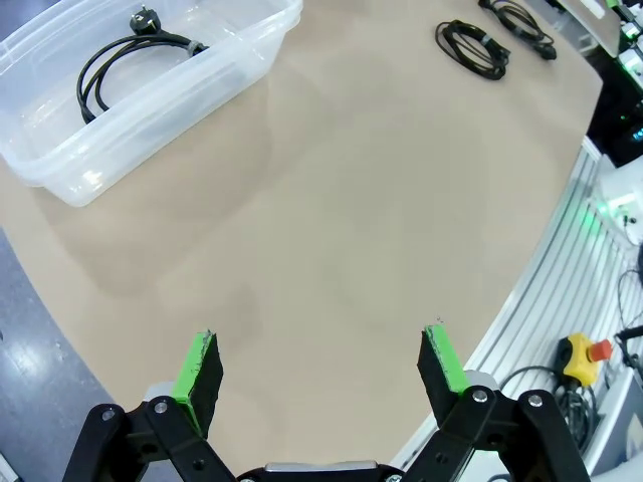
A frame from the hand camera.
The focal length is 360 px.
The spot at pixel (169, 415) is two hundred thirty millimetres above the table.
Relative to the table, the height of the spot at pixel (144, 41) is thirty-two millimetres.
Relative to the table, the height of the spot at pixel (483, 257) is zero millimetres.
